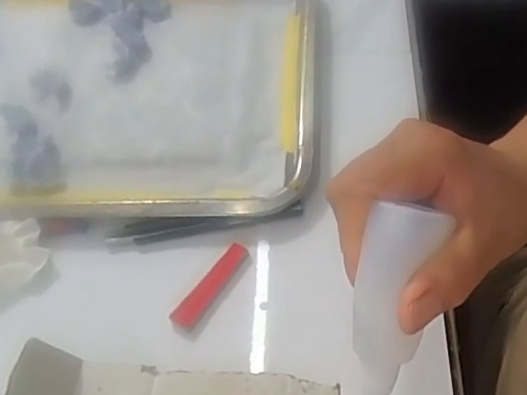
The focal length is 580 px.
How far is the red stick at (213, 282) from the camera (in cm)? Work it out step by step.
Edge pixels: (247, 248), (176, 328)
Real size across the view ≈ 7.0 cm
Apparent size = √((247 − 176)² + (328 − 248)²) = 107 px
Depth = focal length × real size ÷ apparent size = 580 × 7.0 ÷ 107 = 37.9 cm
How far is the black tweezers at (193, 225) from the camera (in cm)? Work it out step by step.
Edge pixels: (106, 236), (302, 211)
Real size across the view ≈ 13.7 cm
Apparent size = √((302 − 106)² + (236 − 211)²) = 198 px
Depth = focal length × real size ÷ apparent size = 580 × 13.7 ÷ 198 = 40.1 cm
